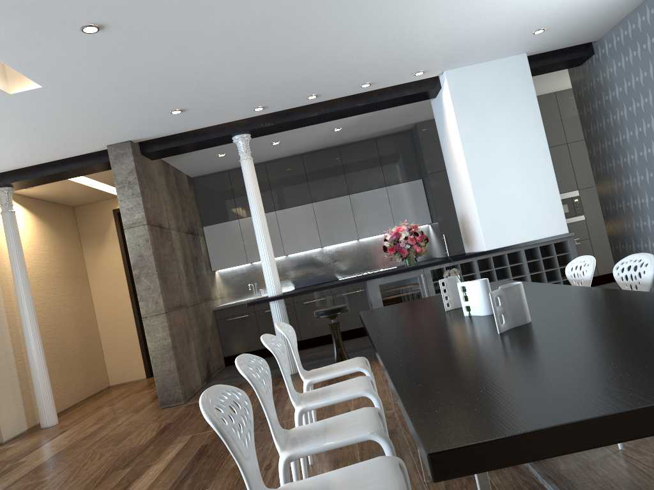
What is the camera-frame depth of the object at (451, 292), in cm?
335.4
